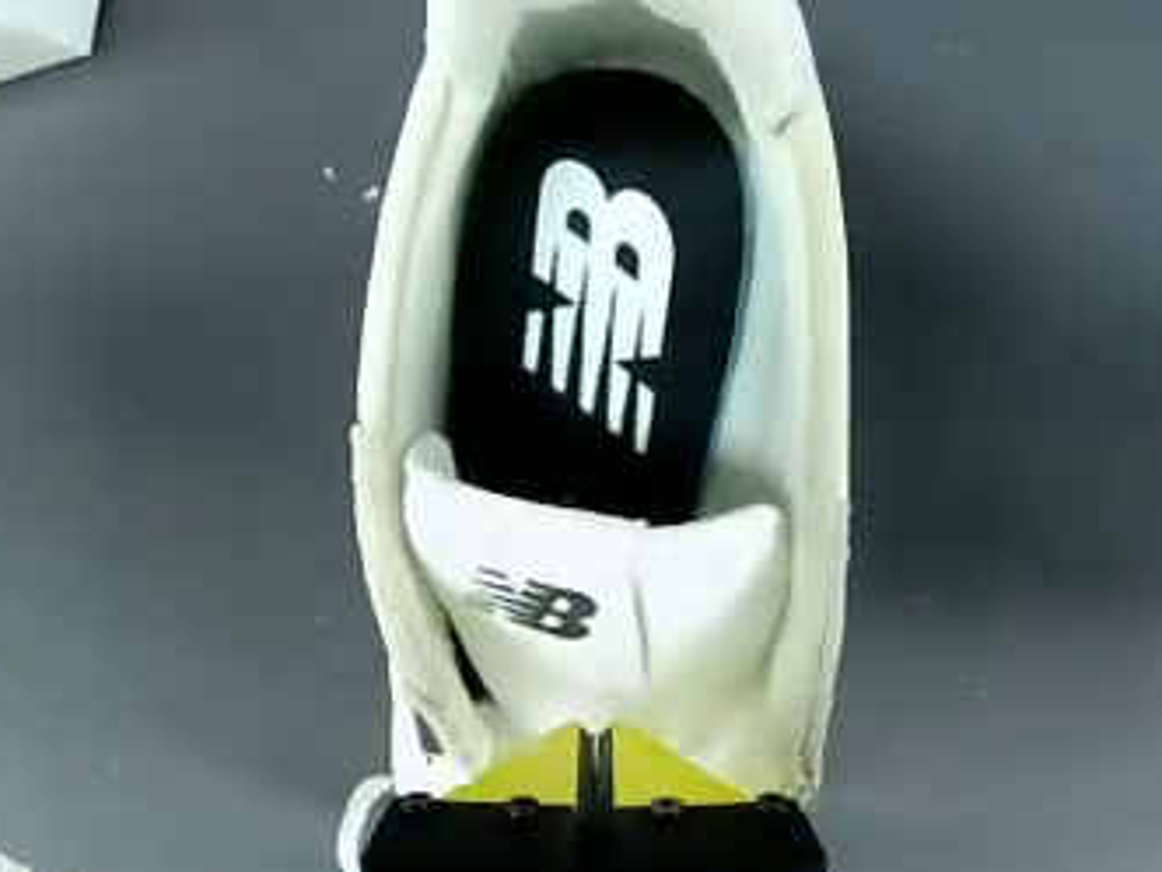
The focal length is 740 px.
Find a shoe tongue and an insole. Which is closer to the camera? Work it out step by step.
Shoe tongue: at (600, 618), depth ~ 9.6 cm
Insole: at (600, 257), depth ~ 14.9 cm
Compare the depths: 9.6 < 14.9
Closer: shoe tongue
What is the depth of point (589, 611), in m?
0.095
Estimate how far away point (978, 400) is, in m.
0.185
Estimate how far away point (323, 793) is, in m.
0.234
